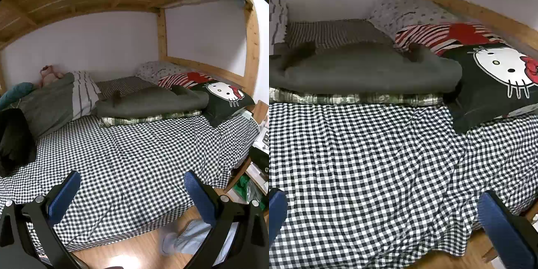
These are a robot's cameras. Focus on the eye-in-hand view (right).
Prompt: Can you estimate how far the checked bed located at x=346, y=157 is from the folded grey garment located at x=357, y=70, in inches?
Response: They're about 9.1 in apart.

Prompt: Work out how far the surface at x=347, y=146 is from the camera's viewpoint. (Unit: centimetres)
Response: About 46.4 cm.

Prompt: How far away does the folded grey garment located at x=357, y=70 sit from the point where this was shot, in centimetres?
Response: Maybe 56.0 cm.

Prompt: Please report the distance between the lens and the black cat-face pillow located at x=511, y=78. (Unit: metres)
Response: It's about 0.538 m away.

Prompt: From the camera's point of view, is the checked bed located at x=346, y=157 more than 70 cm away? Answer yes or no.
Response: no

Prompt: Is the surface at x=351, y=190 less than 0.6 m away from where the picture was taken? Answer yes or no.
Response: yes

